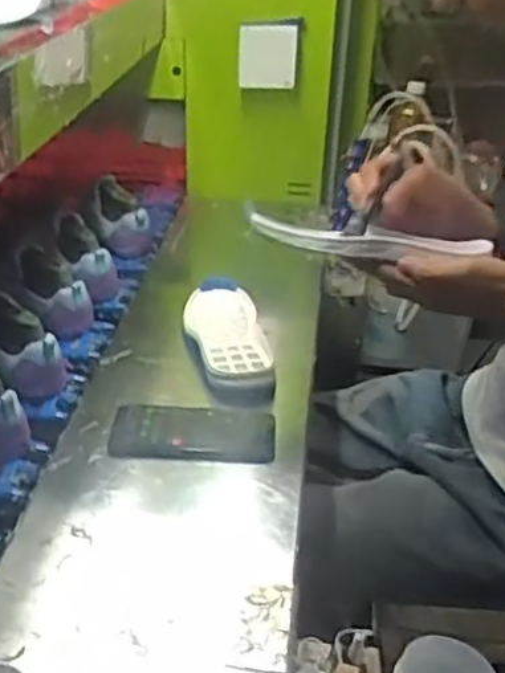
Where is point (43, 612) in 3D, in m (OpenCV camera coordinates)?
(-0.158, 0.209, 0.586)

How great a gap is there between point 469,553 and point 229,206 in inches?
28.28

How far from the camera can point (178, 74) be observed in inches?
50.84

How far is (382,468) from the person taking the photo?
1.056 m

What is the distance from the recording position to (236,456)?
76.1cm

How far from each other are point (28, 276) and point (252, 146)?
0.529 meters

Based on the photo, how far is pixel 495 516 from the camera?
2.816 ft

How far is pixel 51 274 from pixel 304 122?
0.561 meters

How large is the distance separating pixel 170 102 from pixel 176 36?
9.9cm

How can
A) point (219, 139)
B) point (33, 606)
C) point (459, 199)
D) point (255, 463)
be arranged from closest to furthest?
point (33, 606)
point (255, 463)
point (459, 199)
point (219, 139)

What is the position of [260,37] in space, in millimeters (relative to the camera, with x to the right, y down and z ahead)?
(7, -417, 1194)

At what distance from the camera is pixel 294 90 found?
1313mm

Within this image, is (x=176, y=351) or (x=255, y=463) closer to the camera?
(x=255, y=463)

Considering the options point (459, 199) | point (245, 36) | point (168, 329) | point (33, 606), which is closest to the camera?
point (33, 606)

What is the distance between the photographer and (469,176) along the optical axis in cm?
142.9

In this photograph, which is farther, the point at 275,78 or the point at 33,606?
the point at 275,78

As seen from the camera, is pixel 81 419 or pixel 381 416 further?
pixel 381 416

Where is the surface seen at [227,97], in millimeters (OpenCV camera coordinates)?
(-44, -375, 1327)

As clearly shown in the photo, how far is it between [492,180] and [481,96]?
137 millimetres

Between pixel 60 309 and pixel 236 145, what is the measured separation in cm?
52.7

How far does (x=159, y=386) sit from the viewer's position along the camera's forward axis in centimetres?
85.9

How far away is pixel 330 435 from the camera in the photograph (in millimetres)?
1096

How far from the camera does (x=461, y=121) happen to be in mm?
1454
